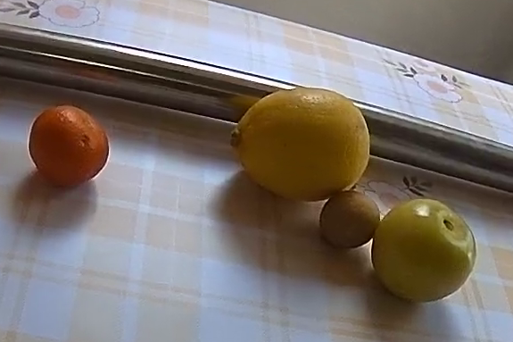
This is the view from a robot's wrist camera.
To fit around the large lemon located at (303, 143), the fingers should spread 6.3 centimetres.
